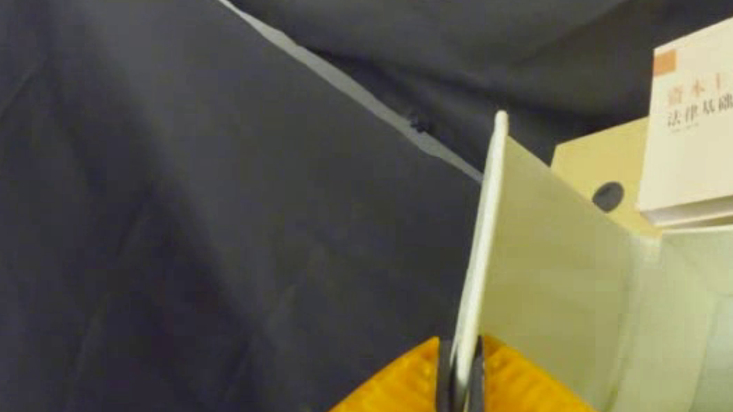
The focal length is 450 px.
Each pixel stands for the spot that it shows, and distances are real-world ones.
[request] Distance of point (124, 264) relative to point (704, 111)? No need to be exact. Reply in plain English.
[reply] About 924 millimeters apart.
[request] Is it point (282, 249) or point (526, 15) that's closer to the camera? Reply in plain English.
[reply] Closer: point (526, 15)
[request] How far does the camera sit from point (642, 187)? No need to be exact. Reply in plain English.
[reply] Its depth is about 401 millimeters.
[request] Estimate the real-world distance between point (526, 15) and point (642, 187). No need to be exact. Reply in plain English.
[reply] 381 millimeters or so.
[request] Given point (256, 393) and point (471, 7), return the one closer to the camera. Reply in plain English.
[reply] Point (471, 7) sits closer.
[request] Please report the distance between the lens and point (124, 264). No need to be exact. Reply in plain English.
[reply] Roughly 737 millimeters from the viewpoint.
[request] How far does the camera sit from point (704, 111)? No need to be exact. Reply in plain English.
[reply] The camera is 362 millimeters from point (704, 111).
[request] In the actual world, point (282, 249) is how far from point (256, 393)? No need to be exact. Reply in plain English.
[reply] Looks like 339 millimeters.
